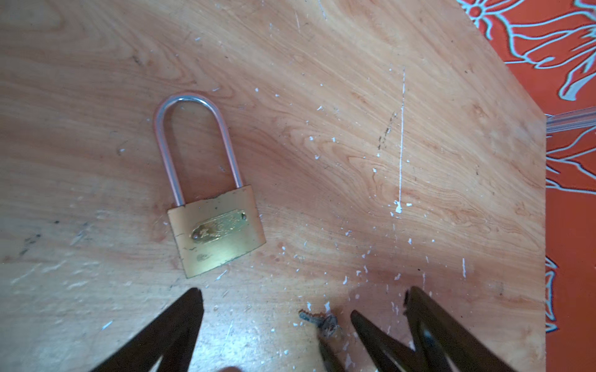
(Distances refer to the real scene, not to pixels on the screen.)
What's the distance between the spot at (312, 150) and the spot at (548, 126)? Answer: approx. 81.5 cm
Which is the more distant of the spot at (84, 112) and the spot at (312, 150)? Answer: the spot at (312, 150)
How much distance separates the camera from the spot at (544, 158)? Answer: approx. 54.3 cm
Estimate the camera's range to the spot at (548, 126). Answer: approx. 60.2 cm
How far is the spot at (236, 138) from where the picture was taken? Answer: approx. 17.1 cm
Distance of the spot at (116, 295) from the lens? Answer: approx. 13.0 cm
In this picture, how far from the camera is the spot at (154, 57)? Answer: approx. 14.7 cm
